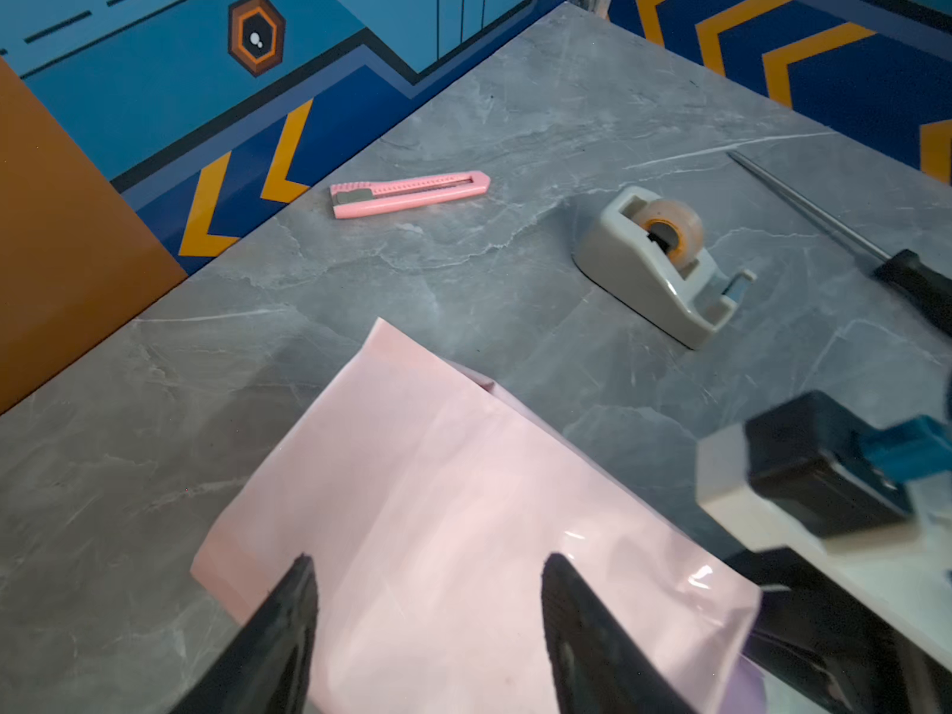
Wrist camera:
Q1. Suppose the frame gets spun around a half turn. Would the slim pink plastic cutter then be to the left or right of the rounded beige tape dispenser?
A1. right

Q2. On a mirror-reversed display of this view, which side of the slim pink plastic cutter would the rounded beige tape dispenser show up on, left or right?
A2. left

